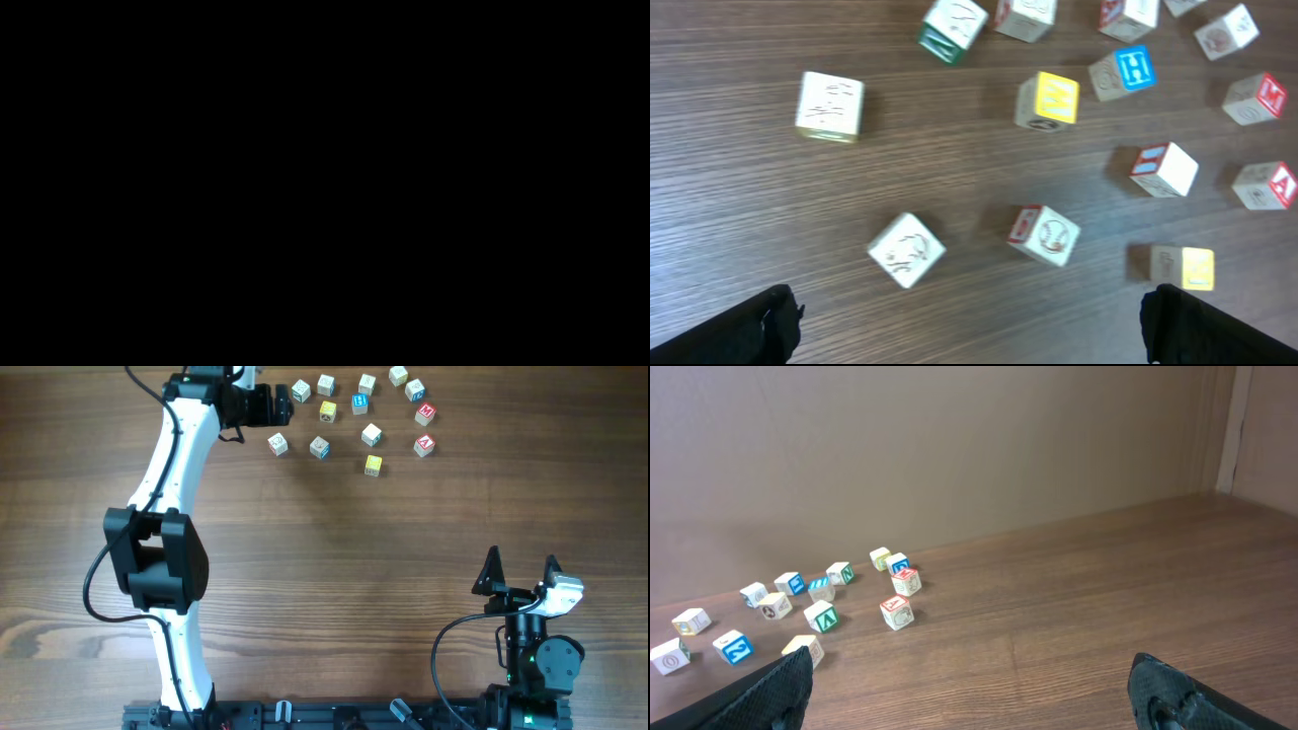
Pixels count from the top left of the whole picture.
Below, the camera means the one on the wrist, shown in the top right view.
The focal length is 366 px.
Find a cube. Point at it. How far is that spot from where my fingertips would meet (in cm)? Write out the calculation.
Where the fingertips would meet: at (971, 303), depth ≈ 9.5 cm
Cube: at (1266, 186), depth ≈ 29.7 cm
Forward = object depth - fingertip depth = 29.7 - 9.5 = 20.2 cm
Right of the fingertips ≈ 24.1 cm
Down from the fingertips ≈ -2.5 cm
Distance = √(forward² + right² + down²) = √(20.2² + 24.1² + (-2.5)²) = 31.5 cm
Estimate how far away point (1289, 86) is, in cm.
36.5
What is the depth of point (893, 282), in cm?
22.3
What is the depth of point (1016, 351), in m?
0.244
